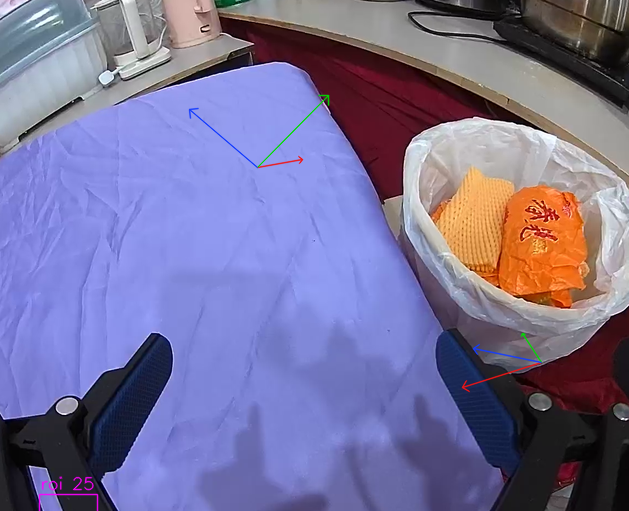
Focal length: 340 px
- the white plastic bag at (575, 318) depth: 0.18 m
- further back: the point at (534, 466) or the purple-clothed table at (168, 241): the purple-clothed table at (168, 241)
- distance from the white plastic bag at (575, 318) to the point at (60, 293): 0.43 m
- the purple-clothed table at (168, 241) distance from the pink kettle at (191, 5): 0.73 m
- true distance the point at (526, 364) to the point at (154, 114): 0.57 m
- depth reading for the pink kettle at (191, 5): 0.64 m
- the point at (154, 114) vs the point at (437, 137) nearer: the point at (437, 137)
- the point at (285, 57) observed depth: 0.77 m
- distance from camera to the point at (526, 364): 0.26 m
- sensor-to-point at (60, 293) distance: 0.25 m
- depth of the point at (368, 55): 0.54 m
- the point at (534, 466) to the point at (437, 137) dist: 0.32 m
